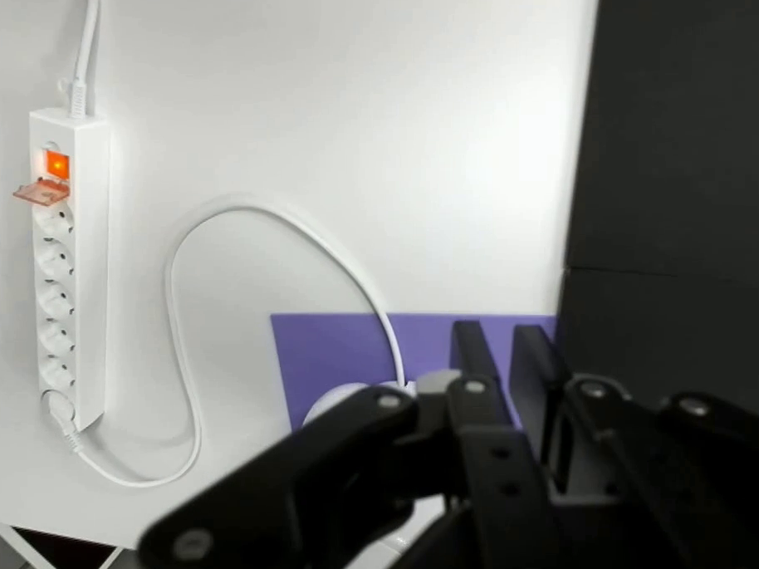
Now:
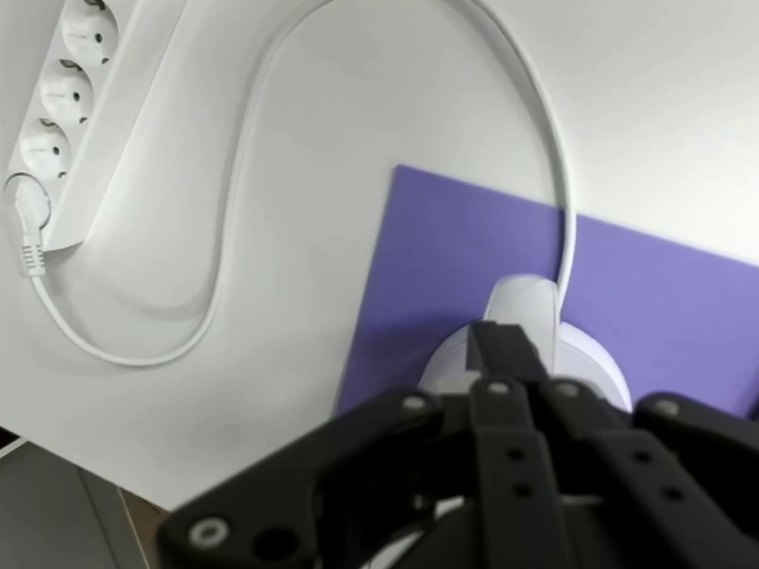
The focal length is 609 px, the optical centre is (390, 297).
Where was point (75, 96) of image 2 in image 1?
[63, 332]
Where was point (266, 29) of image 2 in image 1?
[160, 256]
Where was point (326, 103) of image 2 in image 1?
[213, 289]
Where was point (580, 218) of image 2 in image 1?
[389, 315]
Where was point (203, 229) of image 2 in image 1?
[172, 384]
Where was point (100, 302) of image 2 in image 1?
[128, 447]
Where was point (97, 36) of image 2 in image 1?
[62, 295]
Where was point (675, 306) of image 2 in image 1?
hidden
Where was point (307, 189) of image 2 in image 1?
[224, 343]
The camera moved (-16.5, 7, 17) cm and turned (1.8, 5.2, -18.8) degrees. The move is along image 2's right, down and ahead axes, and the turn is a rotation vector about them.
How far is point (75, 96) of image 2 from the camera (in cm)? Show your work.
Match in image 1: (63, 332)
Lens distortion: small
With the camera's turn undone = (63, 332) rotated by (-1.8, -5.2, 18.8) degrees = (-8, 231)
Shift in y = 231 - 96 = 135 px
Pixels from centre = 231 - 297 = -66 px
Depth = (focal length · move down - pixels from centre · move ahead) / shift = (609 · 7 - (-66) · 17) / 135 = (4263 - (-1122)) / 135 = 5385 / 135 = 39.9 cm
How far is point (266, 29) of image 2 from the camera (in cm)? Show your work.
Match in image 1: (160, 256)
Lens distortion: small
With the camera's turn undone = (160, 256) rotated by (-1.8, -5.2, 18.8) degrees = (120, 190)
Shift in y = 190 - 29 = 161 px
Pixels from centre = 190 - 297 = -107 px
Depth = (focal length · move down - pixels from centre · move ahead) / shift = (609 · 7 - (-107) · 17) / 161 = (4263 - (-1819)) / 161 = 6082 / 161 = 37.8 cm
